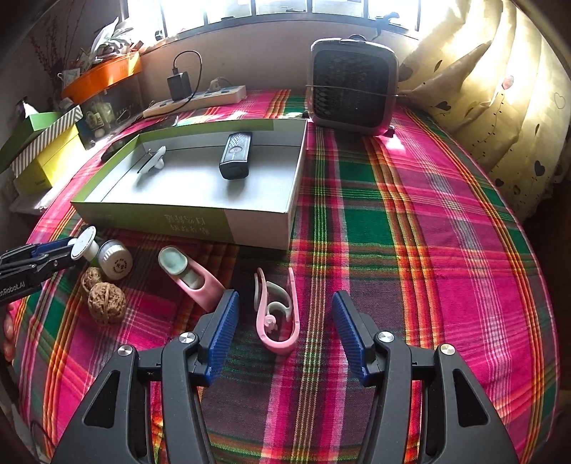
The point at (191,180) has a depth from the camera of 20.7cm.
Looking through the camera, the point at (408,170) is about 21.2cm away.
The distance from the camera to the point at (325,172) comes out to 20.9cm.
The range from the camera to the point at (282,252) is 15.0cm.
